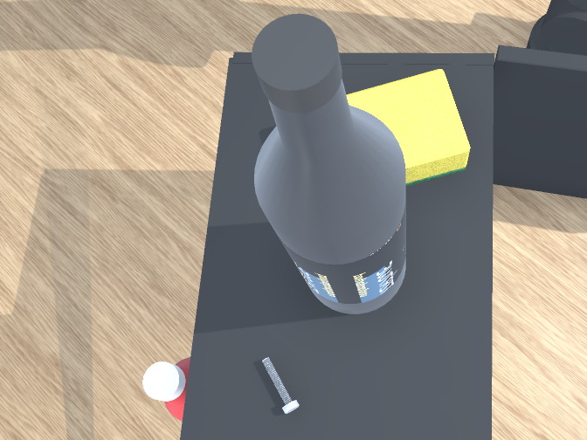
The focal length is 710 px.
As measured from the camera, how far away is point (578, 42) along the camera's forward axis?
751 millimetres

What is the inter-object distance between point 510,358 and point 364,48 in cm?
41.7

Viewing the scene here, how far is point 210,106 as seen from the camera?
899 millimetres

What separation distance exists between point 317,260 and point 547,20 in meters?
0.508

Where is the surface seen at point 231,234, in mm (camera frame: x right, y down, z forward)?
(-48, 11, 548)

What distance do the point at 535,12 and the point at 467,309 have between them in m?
0.519

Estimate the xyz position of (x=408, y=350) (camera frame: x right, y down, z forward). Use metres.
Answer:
(0.082, 0.093, 0.501)

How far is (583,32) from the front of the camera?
28.88 inches

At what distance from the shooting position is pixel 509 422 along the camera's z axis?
2.403 feet

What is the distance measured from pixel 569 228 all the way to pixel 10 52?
2.480 ft

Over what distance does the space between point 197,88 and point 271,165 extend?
0.615m

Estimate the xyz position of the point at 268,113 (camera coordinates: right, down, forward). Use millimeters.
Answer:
(-20, -87, 575)

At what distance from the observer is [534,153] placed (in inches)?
27.81

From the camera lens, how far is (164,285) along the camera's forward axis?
836 mm

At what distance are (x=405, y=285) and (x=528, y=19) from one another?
0.507 meters

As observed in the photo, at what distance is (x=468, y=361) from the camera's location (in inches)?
19.39

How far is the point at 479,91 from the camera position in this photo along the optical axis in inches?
21.78

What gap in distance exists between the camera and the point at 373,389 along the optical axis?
497mm
